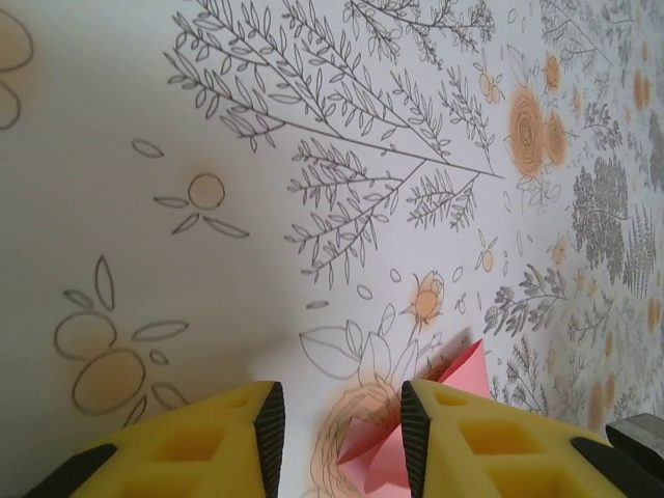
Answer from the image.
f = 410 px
Along the viewing axis, pixel (309, 67) lies beyond pixel (591, 468) by 0.054 m.
Straight-line distance, pixel (142, 265) to pixel (7, 160): 0.028 m.
Comparing pixel (142, 265) with pixel (97, 455), the nearer to the camera is pixel (97, 455).
Between pixel (7, 160) and pixel (494, 342), the more distant from the lens is pixel (494, 342).
Pixel (494, 342) and pixel (591, 468) sit about 0.135 m from each other.
